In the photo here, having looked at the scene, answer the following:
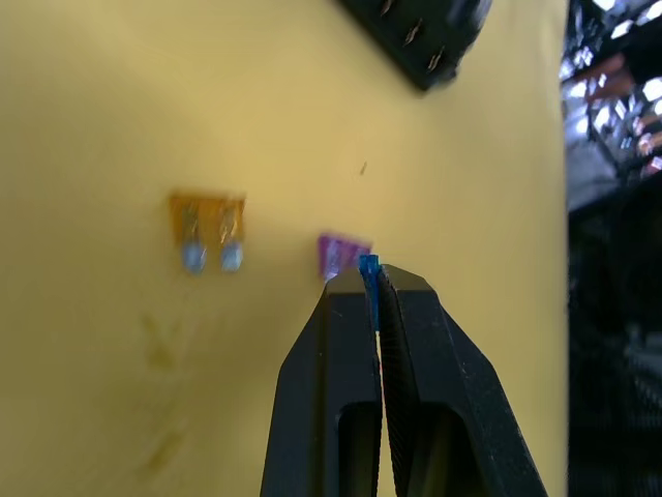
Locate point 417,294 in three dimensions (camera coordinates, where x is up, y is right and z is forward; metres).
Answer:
(-0.009, 0.016, 0.075)

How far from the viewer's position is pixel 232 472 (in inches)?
3.57

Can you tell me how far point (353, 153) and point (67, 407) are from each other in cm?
11.1

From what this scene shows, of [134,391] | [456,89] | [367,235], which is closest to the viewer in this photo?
[134,391]

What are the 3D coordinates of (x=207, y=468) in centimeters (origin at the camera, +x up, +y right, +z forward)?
(-4.9, -2.7, 8.8)

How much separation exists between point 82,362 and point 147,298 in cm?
1.8

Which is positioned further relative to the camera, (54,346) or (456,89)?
(456,89)

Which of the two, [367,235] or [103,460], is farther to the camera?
[367,235]

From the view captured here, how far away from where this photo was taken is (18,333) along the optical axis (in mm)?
75

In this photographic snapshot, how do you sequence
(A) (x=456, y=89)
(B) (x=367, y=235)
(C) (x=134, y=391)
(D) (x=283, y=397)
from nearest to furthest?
1. (D) (x=283, y=397)
2. (C) (x=134, y=391)
3. (B) (x=367, y=235)
4. (A) (x=456, y=89)

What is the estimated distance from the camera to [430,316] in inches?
2.77

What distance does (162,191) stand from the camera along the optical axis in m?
0.098

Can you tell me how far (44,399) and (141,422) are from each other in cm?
1.8

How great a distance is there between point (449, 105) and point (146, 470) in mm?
192

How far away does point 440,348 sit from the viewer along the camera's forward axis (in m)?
0.065

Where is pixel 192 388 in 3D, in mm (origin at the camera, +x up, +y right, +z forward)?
(-32, -31, 91)

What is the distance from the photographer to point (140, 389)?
85mm

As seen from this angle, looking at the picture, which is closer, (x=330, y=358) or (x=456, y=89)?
(x=330, y=358)

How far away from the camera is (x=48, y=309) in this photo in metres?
0.078

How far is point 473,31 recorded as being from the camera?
166 mm

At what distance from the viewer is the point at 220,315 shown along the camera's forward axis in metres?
0.099

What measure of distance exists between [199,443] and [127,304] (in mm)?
34
